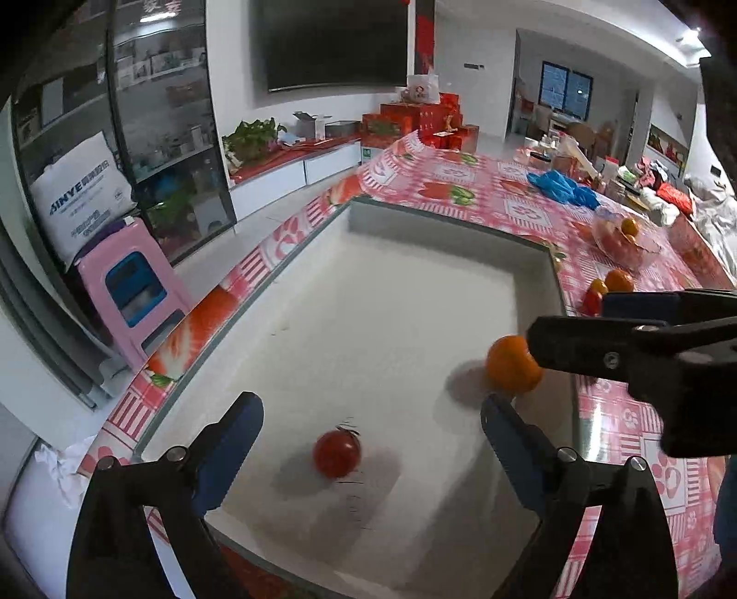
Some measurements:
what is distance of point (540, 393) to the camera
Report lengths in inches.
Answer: 6.3 inches
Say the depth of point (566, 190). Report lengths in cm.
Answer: 42.3 centimeters
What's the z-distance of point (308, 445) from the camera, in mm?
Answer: 143 millimeters
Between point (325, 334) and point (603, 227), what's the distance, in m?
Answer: 0.394 meters
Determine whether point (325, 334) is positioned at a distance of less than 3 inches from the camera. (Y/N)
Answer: N
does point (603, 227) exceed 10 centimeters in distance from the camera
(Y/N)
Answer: Y
